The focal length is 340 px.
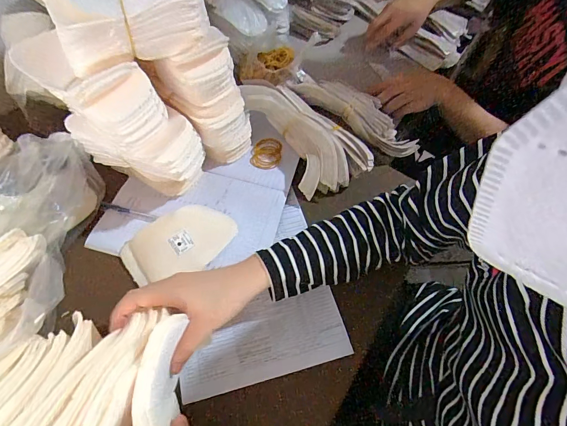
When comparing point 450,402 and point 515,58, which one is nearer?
point 450,402

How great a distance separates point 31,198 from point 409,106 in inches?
23.71

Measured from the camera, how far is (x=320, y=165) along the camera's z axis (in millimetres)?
531

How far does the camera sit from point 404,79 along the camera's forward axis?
652 mm

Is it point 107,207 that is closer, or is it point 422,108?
point 107,207

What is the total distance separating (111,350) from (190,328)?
0.075m

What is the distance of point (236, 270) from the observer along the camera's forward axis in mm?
389

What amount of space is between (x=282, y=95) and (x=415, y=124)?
261 millimetres

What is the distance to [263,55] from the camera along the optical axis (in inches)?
24.44

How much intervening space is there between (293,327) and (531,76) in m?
0.689

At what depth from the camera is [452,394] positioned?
354mm

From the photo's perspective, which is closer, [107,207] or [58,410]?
[58,410]

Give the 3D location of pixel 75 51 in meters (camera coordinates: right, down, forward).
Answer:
(-0.213, -0.165, 0.350)

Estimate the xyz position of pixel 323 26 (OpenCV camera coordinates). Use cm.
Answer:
(9.0, -42.0, 77.1)

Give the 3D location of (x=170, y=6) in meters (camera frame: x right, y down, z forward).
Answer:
(-0.115, -0.210, 0.347)

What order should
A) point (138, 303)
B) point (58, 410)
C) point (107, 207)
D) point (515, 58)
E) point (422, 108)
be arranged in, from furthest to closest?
1. point (515, 58)
2. point (422, 108)
3. point (107, 207)
4. point (138, 303)
5. point (58, 410)

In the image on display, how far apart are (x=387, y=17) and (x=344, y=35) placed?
0.106 meters

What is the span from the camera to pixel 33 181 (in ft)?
1.337

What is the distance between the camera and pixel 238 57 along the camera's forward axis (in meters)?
0.648

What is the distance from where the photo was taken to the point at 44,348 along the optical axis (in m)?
0.332

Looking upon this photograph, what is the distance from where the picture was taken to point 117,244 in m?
0.477

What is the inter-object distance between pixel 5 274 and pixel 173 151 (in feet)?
0.706

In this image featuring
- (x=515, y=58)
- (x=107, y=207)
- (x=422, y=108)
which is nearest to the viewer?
(x=107, y=207)
